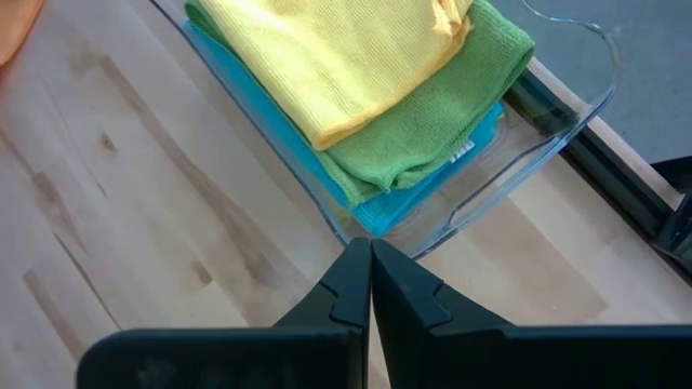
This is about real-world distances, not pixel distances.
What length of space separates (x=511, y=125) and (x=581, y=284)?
130 millimetres

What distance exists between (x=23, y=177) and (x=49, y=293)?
0.105m

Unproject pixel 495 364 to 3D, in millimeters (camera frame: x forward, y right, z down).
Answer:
(41, 18, 20)

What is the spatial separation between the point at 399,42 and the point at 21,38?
350 millimetres

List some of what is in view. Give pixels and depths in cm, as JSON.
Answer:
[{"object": "blue towel", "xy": [395, 211], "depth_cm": 22.5}, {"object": "green towel", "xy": [449, 124], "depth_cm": 23.2}, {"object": "yellow towel", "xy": [335, 59], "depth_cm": 22.7}]

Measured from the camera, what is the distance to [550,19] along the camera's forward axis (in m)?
0.283

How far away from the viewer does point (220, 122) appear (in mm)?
297

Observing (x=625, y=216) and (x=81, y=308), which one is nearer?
(x=625, y=216)

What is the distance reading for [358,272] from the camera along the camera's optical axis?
3.17 inches

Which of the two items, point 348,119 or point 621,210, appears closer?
point 348,119

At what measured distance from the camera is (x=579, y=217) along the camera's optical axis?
0.867 feet

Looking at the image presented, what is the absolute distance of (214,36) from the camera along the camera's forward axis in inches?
9.25

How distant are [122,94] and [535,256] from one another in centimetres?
36.9

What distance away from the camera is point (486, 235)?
10.57 inches

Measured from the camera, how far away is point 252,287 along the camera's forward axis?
0.279m

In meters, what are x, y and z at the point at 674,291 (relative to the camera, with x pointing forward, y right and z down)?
(0.253, 0.240, 0.071)

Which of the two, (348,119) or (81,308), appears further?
(81,308)

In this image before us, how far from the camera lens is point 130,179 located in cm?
29.8
